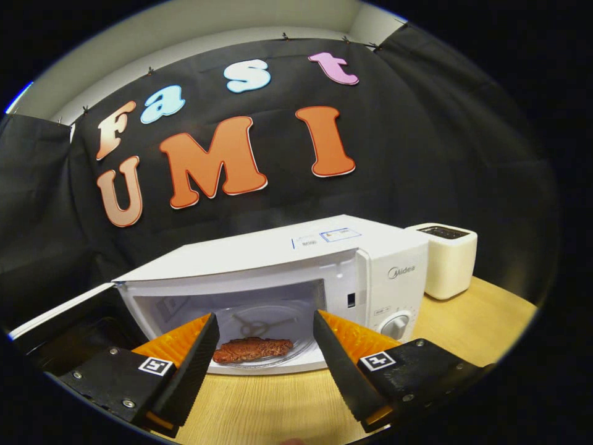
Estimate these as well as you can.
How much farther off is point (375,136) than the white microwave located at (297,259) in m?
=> 0.451
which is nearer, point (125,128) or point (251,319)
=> point (251,319)
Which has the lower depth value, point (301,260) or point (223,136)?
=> point (301,260)
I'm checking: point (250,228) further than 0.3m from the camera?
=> Yes.
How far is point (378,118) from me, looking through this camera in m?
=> 0.651
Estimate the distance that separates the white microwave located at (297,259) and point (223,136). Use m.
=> 0.611
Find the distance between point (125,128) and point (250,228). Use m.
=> 0.753
